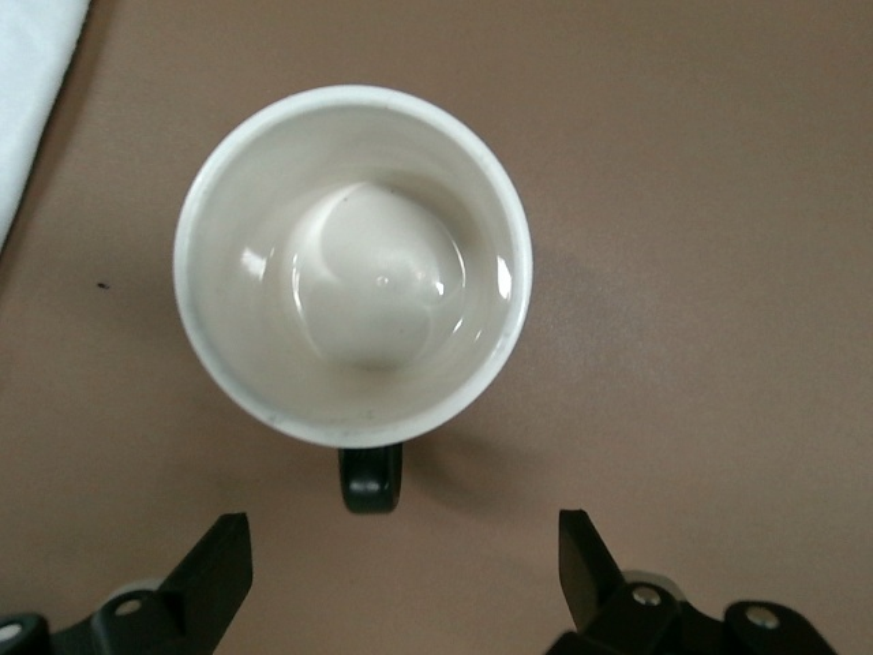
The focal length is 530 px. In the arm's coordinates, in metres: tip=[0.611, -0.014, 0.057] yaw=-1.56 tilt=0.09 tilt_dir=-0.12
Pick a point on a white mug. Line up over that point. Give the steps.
White mug: at (352, 259)
Going straight down, the gripper lands at: (411, 468)
Error right in the picture ≈ -0.023 m
Error up in the picture ≈ 0.087 m
Picture right, in the arm's axes = (cos(yaw), sin(yaw)) = (cos(-1.56), sin(-1.56)) = (0.011, -1.000)
Picture up, in the arm's axes = (-sin(yaw), cos(yaw)) = (1.000, 0.011)
Move = error right · picture right + error up · picture up = -0.023 · (0.011, -1.000) + 0.087 · (1.000, 0.011) = (0.087, 0.024) m
Target = tip + move = (0.611, -0.014) + (0.087, 0.024) = (0.698, 0.010) m
Distance to move = √(0.087² + 0.024²) = 0.090 m
Lined up to begin with (within 0.02 m)? 0.090 ≥ 0.02, so no
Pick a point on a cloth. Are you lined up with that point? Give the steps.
Cloth: at (36, 82)
Going straight down, the gripper lands at: (411, 468)
Error right in the picture ≈ -0.148 m
Error up in the picture ≈ 0.160 m
Picture right, in the arm's axes = (cos(yaw), sin(yaw)) = (cos(-1.56), sin(-1.56)) = (0.011, -1.000)
Picture up, in the arm's axes = (-sin(yaw), cos(yaw)) = (1.000, 0.011)
Move = error right · picture right + error up · picture up = -0.148 · (0.011, -1.000) + 0.160 · (1.000, 0.011) = (0.158, 0.150) m
Target = tip + move = (0.611, -0.014) + (0.158, 0.150) = (0.769, 0.136) m
Distance to move = √(0.158² + 0.150²) = 0.218 m
Lined up (within 0.02 m)? 0.218 ≥ 0.02, so no
